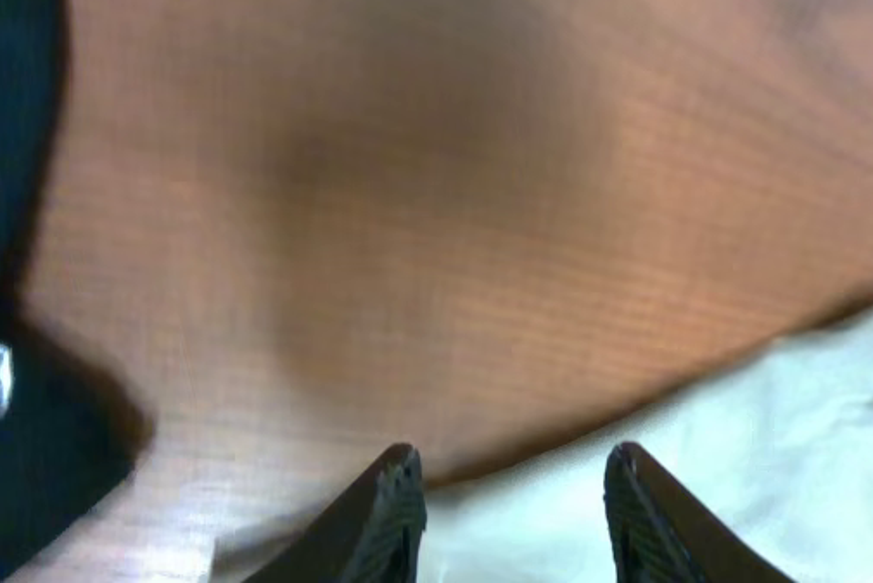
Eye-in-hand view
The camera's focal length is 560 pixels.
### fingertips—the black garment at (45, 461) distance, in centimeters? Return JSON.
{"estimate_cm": 11.3}

